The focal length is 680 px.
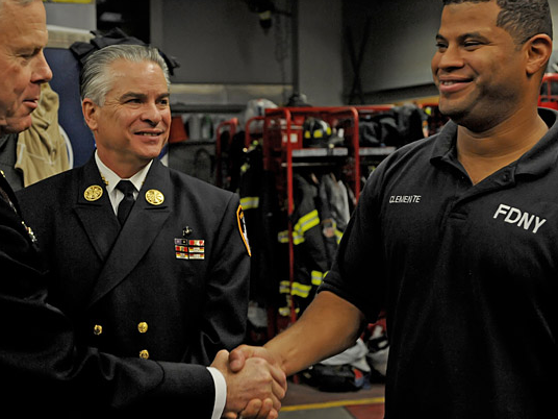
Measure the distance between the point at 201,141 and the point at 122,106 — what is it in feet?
26.7

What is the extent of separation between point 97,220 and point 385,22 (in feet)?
45.2

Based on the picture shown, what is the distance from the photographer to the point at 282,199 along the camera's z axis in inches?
233

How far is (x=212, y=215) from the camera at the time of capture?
2.24 meters

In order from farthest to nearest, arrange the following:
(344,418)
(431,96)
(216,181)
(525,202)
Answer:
(431,96) → (216,181) → (344,418) → (525,202)

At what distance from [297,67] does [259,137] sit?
31.4ft

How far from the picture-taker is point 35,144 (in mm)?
3681

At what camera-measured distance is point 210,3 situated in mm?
15060

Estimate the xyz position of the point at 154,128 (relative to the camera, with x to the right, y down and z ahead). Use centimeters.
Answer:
(-42, -27, 229)

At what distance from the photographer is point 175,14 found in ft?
48.5

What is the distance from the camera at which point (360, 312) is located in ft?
6.53

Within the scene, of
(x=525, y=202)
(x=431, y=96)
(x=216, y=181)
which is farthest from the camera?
(x=431, y=96)

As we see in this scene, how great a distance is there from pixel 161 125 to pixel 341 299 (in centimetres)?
87

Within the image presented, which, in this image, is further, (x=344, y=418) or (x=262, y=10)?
(x=262, y=10)

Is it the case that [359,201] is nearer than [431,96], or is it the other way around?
[359,201]

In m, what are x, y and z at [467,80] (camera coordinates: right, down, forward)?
(0.46, -0.32, 1.70)

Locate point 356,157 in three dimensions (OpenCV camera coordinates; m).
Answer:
(0.66, -0.44, 5.91)

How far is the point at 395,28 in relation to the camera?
1476 cm

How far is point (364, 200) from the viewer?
1.95 m

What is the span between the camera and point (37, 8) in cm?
146

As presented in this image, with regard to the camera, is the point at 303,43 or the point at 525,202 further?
the point at 303,43

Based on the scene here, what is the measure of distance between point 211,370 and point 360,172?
4794mm

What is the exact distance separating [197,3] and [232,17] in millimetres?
865
